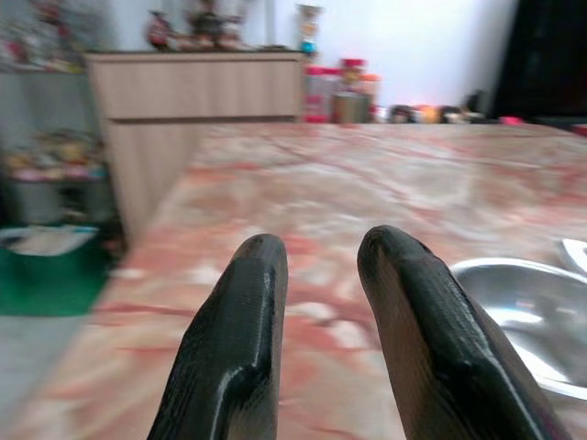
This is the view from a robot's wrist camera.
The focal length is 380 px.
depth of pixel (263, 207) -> 469 millimetres.
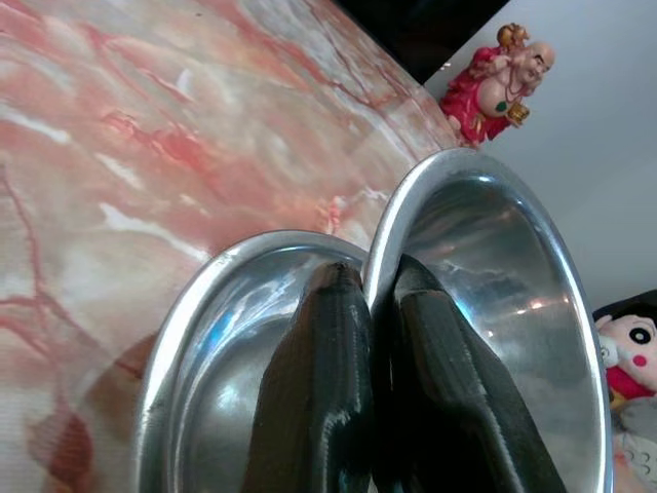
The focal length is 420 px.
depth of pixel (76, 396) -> 129 millimetres.
